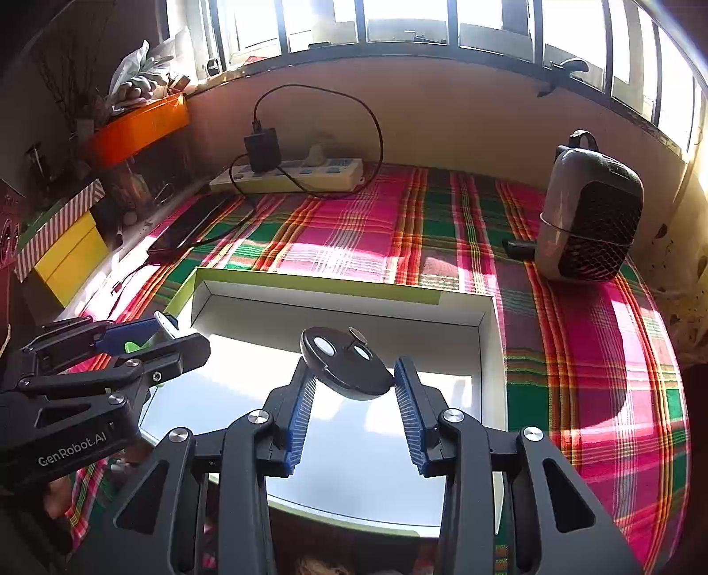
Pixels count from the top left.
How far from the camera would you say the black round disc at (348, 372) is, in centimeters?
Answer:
10.1 centimeters
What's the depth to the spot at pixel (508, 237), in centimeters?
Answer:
27.0 centimeters
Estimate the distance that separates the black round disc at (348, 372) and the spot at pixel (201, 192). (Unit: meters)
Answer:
0.494 meters
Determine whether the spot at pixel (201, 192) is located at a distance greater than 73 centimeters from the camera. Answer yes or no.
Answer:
no
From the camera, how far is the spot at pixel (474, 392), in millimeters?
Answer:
156 millimeters
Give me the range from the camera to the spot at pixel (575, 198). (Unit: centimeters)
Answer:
15.1 centimeters
